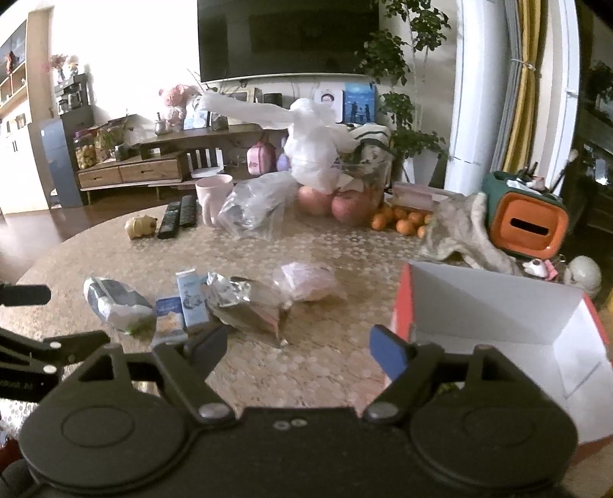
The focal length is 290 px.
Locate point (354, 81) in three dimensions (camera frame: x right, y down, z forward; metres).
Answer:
(0.349, -1.172, 1.565)

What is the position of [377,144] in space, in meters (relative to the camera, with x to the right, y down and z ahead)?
(0.155, -0.237, 0.527)

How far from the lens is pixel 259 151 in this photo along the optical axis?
164.9 centimetres

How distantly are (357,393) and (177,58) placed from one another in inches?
89.73

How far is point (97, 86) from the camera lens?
5.555ft

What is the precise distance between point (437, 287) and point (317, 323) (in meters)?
0.163

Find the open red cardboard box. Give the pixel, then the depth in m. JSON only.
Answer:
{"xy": [498, 318], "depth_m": 0.299}

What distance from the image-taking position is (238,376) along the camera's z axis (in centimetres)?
30.6

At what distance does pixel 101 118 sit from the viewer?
6.143 ft

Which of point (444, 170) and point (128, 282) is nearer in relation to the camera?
point (128, 282)

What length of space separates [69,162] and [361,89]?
7.964 ft

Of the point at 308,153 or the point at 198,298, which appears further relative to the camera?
the point at 308,153

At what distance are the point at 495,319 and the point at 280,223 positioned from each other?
0.413m

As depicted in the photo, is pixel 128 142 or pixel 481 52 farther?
pixel 128 142

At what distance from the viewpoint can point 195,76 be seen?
1.626 meters

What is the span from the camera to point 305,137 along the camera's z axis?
17.62 inches

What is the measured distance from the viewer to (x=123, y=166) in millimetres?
1757

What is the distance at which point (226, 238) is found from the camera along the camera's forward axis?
55.6 centimetres
